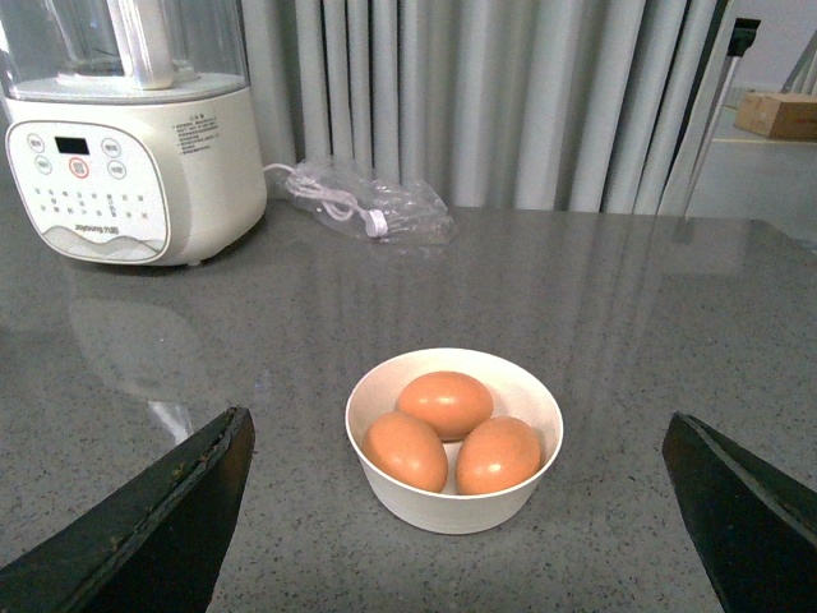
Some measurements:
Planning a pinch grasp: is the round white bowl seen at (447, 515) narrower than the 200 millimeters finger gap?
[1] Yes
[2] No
1

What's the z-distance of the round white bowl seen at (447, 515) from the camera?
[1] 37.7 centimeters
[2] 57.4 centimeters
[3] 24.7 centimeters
3

